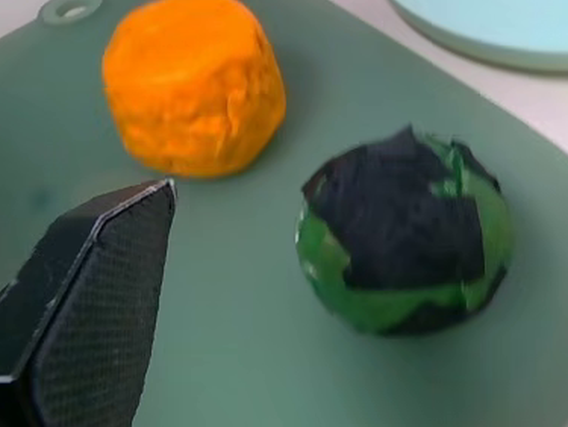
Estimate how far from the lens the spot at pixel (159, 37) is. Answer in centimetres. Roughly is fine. 21 cm or so.
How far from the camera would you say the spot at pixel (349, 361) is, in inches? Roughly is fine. 7 in.
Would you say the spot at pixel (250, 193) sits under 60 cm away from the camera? yes
